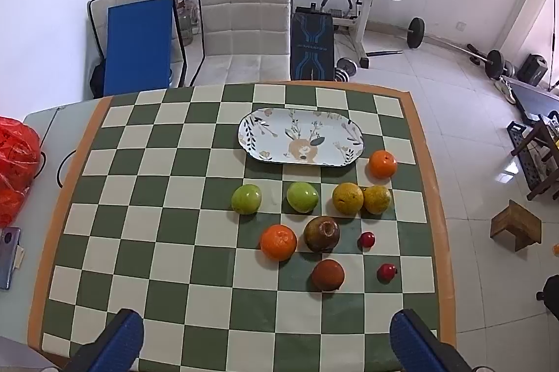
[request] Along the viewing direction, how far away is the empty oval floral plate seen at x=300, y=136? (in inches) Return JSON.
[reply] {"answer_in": 25.8}
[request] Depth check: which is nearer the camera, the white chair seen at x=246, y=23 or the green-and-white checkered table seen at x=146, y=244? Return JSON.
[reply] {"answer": "green-and-white checkered table"}
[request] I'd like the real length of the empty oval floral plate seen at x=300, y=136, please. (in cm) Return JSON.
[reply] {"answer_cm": 28.4}
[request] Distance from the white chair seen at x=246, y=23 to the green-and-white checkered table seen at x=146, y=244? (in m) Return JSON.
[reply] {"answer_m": 1.086}
